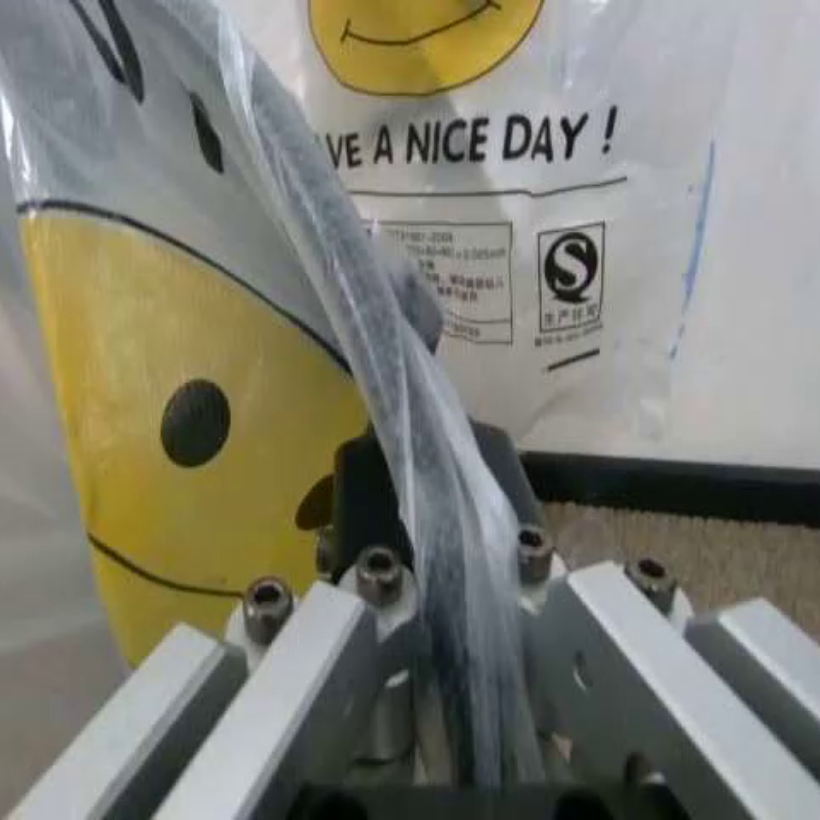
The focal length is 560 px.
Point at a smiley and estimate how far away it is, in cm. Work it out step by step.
Location: (381, 46)
Edge pixels: (318, 47), (513, 47)
Size in pixels = 513 - 318 = 195 px
True size ≈ 13.3 cm
Depth = focal length * true size / size in pixels = 560 * 13.3 / 195 = 38.2 cm
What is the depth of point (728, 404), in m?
0.46
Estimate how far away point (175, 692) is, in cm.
6.9
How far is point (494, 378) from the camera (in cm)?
44.2
